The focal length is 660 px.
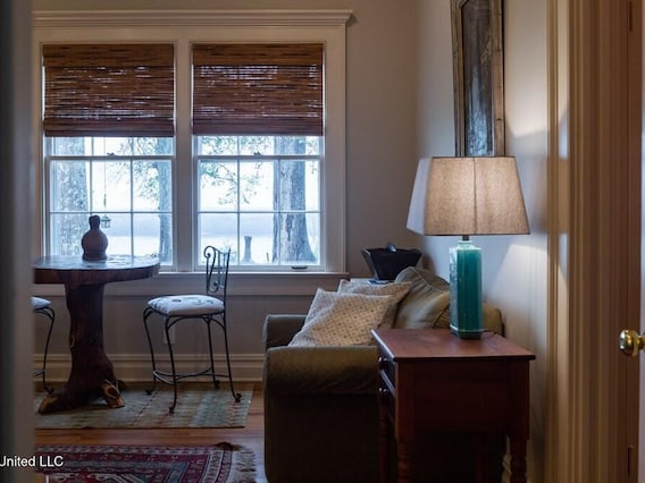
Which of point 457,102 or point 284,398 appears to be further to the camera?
point 457,102

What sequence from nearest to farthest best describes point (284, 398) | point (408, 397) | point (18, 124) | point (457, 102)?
point (18, 124)
point (408, 397)
point (284, 398)
point (457, 102)

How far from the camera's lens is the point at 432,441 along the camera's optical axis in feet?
8.65

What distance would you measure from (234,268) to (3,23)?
14.1 ft

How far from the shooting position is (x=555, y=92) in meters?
2.14

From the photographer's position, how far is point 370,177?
4682mm

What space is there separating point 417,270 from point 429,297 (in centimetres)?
56

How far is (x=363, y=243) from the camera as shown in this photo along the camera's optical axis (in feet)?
15.4

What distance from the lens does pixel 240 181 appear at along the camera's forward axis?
469 cm

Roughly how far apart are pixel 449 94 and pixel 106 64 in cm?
246

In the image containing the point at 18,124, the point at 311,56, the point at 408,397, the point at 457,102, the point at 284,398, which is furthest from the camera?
the point at 311,56

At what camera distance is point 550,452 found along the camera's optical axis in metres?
2.27

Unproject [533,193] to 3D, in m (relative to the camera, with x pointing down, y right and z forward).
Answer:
(-0.18, 0.77, 2.41)

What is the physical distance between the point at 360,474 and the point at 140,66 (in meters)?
3.23

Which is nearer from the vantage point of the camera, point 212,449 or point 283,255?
point 212,449

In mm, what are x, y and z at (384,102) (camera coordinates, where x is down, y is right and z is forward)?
(-985, 439, 4674)

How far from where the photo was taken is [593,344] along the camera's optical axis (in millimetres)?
2046

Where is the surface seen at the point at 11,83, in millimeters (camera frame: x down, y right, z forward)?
(-114, -224, 477)

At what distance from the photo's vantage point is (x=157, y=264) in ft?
12.8

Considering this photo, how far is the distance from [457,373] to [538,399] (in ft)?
1.62

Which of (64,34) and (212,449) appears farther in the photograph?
(64,34)

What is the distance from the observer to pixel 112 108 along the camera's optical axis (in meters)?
4.61

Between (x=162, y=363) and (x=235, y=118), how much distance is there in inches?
70.9
